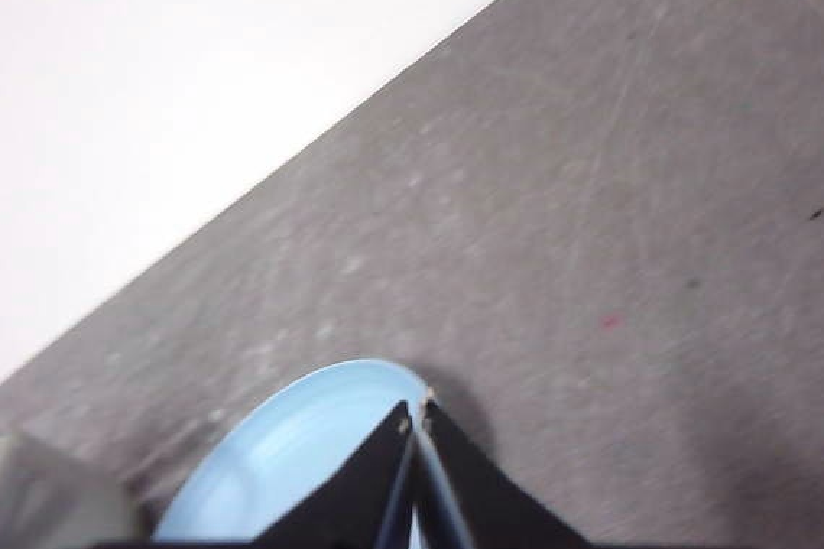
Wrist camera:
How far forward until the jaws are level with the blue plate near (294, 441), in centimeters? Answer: 19.5 centimeters
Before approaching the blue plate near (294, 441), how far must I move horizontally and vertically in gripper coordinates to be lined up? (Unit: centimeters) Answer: 6.8 centimeters to the left, 13.8 centimeters down
